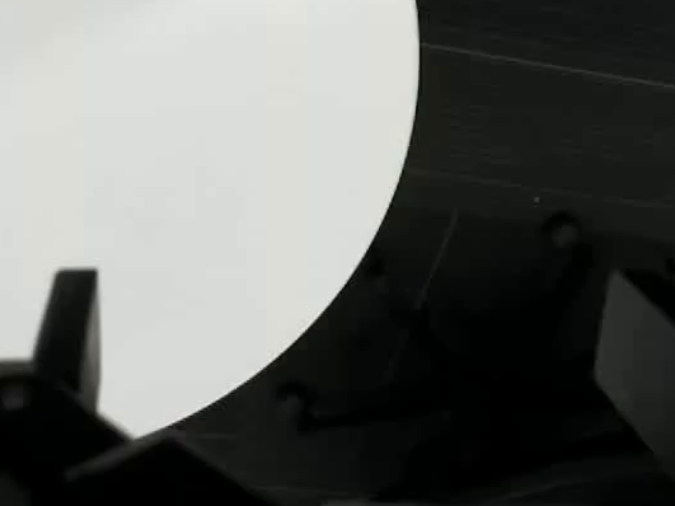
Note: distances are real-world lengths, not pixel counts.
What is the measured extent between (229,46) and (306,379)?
1.150 m

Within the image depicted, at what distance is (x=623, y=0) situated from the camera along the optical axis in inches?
55.02

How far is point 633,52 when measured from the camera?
4.763 feet

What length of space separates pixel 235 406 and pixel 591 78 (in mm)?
789

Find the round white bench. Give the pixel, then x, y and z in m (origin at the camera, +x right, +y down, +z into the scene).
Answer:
(113, 59), at (-0.136, -0.118, 0.550)

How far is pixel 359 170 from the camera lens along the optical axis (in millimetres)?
637

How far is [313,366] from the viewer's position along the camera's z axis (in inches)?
64.76

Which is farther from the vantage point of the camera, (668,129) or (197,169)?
(668,129)

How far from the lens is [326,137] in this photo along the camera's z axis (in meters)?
0.617

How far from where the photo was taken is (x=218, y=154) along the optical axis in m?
0.606

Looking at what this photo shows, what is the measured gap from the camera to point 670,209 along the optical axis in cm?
163.9

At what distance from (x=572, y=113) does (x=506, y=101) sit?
11.2 centimetres

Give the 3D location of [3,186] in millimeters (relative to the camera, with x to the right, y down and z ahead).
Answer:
(-217, -43, 582)

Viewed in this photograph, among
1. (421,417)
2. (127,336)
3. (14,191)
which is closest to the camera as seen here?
(14,191)

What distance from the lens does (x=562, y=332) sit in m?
1.746

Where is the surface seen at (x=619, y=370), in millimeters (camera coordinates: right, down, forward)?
(45, 19, 165)

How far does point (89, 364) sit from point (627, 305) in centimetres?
8.7

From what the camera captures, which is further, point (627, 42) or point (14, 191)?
point (627, 42)
